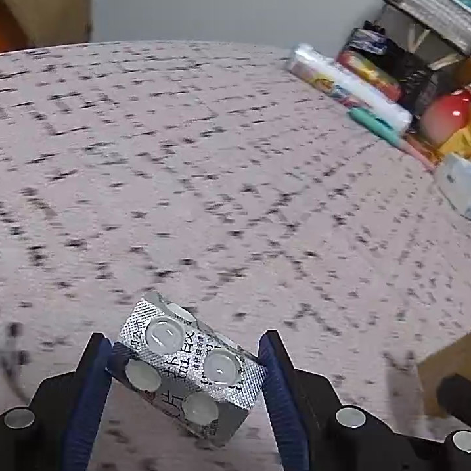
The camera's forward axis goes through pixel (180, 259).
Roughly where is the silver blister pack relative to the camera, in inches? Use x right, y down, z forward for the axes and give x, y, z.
[0.1, 1.4, 4.0]
